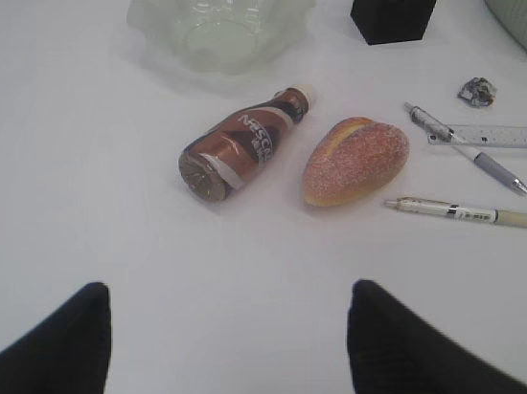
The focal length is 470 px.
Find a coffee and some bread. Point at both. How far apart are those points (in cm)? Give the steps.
Coffee: at (240, 149), depth ≈ 40.8 cm
Bread: at (355, 162), depth ≈ 39.5 cm
Difference in the image plane ≈ 9.7 cm
Depth difference = 40.8 - 39.5 = 1.3 cm
Straight-line distance = sqrt(difference in the image plane^2 + depth difference^2) = sqrt(9.7^2 + 1.3^2) = 9.8 cm
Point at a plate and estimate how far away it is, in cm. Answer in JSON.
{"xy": [221, 20], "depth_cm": 62.2}
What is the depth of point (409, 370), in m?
0.09
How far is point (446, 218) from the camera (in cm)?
42.8
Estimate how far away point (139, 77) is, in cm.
55.3
